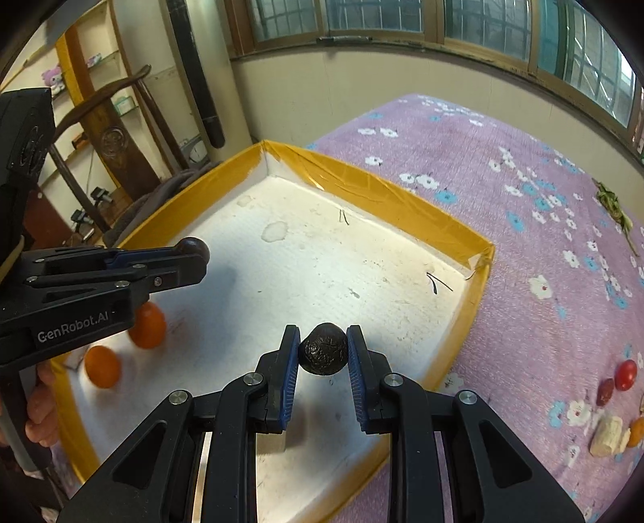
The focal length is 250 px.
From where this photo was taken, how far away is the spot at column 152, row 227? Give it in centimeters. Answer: The spot at column 152, row 227 sits about 17.4 centimeters away.
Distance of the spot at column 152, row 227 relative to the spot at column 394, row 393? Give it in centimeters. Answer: approx 21.1 centimeters
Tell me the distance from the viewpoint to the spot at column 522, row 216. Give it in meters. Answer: I'd say 0.199 meters.
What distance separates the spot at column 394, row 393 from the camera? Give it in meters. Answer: The depth is 0.071 meters.
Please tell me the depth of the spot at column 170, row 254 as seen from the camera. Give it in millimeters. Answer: That's 133 millimeters.
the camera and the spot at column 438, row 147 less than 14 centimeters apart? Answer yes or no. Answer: no
